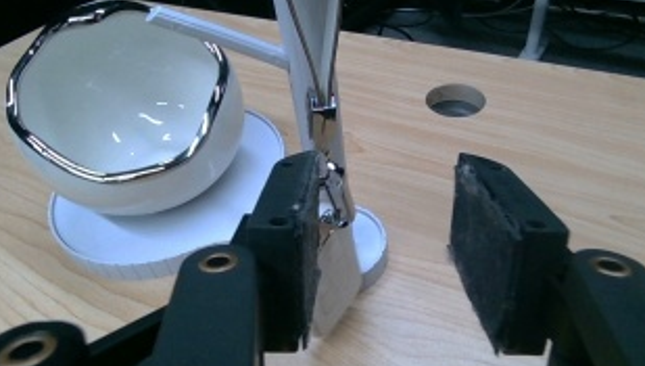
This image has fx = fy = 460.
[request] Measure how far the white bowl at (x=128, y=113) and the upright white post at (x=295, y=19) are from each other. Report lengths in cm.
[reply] roughly 21.1 cm
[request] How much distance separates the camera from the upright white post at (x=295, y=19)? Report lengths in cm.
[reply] roughly 15.9 cm
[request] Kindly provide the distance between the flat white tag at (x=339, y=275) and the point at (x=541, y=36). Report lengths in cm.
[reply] roughly 154.0 cm
